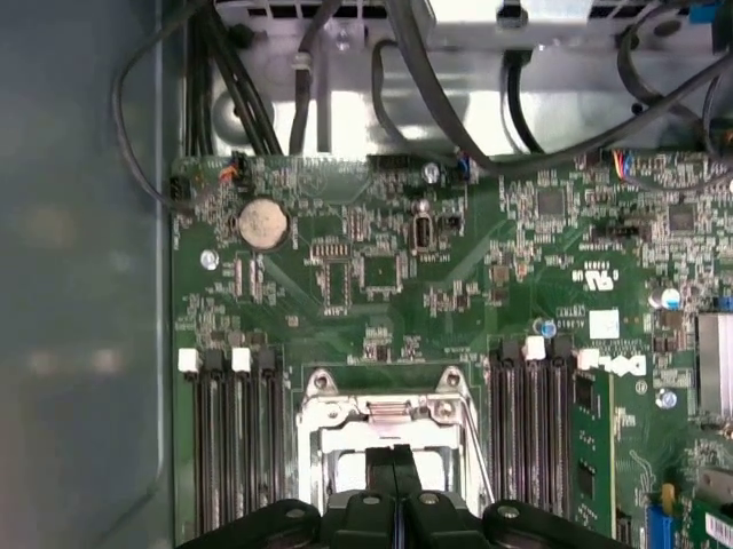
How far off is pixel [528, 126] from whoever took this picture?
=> The camera is 19.8 centimeters from pixel [528, 126].
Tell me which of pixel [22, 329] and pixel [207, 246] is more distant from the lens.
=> I'd go with pixel [207, 246].
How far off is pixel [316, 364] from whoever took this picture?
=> The depth is 19.2 centimeters.
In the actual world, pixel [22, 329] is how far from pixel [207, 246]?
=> 8.9 centimeters
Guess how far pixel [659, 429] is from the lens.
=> Looks like 19.4 centimeters.
